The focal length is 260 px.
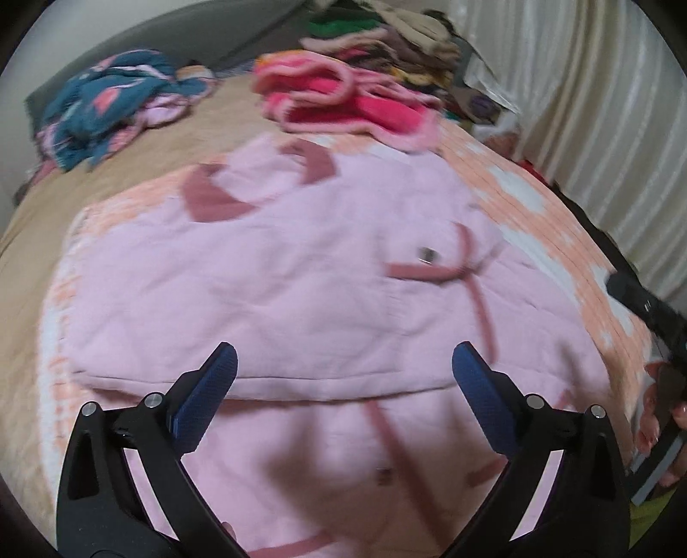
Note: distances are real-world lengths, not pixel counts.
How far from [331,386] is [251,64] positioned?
1.814 meters

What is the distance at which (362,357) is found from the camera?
188mm

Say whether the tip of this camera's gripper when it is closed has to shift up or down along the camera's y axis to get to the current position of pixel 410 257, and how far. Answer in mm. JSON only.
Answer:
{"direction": "up", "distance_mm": 48}

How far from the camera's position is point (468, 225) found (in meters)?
0.278

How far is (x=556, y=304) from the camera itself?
22.8 cm

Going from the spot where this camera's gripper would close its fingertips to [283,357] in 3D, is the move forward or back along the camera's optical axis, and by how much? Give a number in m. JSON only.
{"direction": "forward", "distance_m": 0.037}

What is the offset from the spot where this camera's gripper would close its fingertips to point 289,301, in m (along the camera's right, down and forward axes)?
(-0.038, -0.015, 0.054)

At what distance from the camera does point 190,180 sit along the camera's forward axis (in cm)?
32.9

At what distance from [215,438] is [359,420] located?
0.114 m

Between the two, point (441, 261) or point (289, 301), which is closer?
point (289, 301)

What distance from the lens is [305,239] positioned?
0.720 feet

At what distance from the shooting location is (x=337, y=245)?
22.0 cm

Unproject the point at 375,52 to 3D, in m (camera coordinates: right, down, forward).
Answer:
(0.182, -1.271, 1.122)

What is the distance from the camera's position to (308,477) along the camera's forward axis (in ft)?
0.478

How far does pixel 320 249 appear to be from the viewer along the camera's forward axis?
215 mm

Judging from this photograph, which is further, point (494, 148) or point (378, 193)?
point (494, 148)

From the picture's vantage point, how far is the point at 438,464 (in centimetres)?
15.0

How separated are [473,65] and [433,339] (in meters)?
1.896

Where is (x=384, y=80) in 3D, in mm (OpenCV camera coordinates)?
(109, -513, 561)

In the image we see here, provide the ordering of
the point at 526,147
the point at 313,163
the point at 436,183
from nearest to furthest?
the point at 436,183, the point at 313,163, the point at 526,147

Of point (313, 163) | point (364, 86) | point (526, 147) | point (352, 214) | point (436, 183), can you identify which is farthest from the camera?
point (526, 147)

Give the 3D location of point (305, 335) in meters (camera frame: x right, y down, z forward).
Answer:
(-0.026, 0.043, 0.178)

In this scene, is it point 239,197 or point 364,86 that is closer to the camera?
point 239,197

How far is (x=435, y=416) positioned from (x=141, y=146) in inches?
37.87

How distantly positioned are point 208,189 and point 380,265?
0.264 metres

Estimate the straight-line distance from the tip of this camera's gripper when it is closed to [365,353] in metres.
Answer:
0.067

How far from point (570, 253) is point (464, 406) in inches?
13.81
